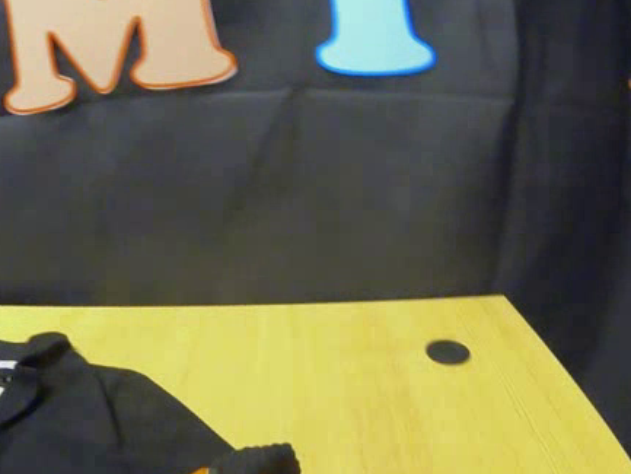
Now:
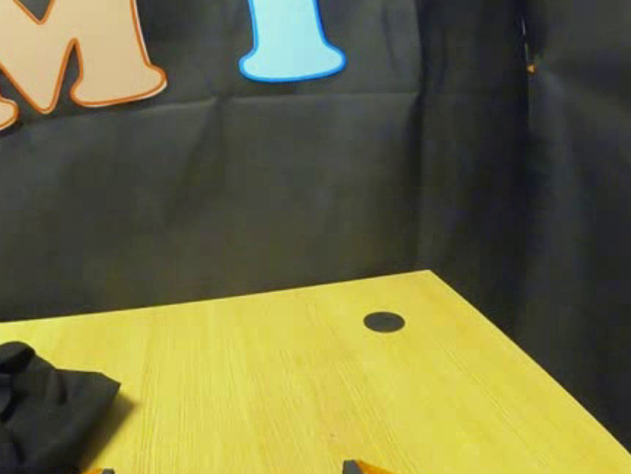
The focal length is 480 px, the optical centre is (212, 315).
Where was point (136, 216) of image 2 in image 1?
[196, 209]
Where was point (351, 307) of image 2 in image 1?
[415, 328]
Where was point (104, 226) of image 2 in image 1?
[161, 217]
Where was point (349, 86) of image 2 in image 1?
[437, 86]
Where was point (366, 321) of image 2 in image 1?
[428, 347]
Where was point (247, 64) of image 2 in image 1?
[324, 54]
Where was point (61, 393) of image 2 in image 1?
[99, 391]
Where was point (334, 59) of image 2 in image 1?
[422, 54]
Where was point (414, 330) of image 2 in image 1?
[477, 361]
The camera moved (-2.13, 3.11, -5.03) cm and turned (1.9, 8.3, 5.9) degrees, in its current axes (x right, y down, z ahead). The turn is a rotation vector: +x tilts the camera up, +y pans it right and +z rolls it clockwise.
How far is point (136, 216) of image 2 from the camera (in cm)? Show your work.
Match in image 1: (196, 209)
Lens distortion: too large to triangulate
Depth by eye: about 75.6 cm
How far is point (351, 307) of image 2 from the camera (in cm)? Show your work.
Match in image 1: (415, 328)
Lens distortion: too large to triangulate
Depth by eye: about 68.4 cm
